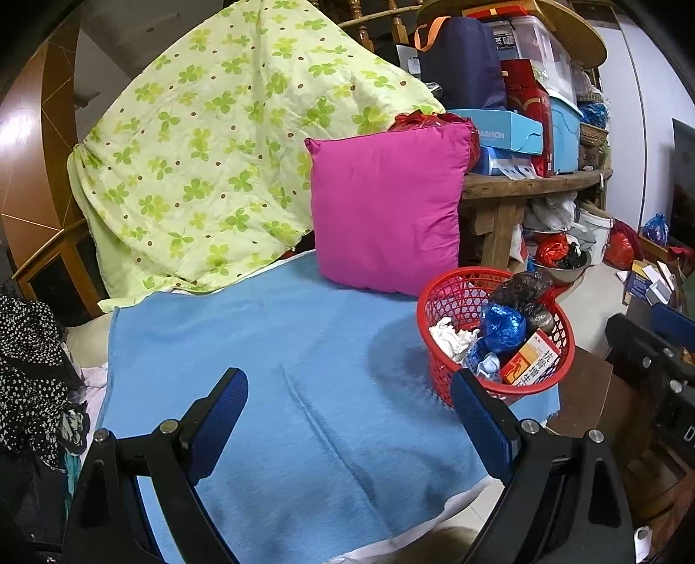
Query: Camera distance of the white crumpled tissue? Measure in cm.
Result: The white crumpled tissue sits about 35.9 cm away.
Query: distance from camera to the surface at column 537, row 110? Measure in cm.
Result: Somewhere near 49.0 cm.
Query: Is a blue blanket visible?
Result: Yep.
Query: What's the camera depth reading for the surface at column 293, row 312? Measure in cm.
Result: 60.0 cm, roughly.
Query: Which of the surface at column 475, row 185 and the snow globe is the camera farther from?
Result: I don't see any snow globe in this image.
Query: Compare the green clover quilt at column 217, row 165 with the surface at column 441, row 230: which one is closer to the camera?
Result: The surface at column 441, row 230, it seems.
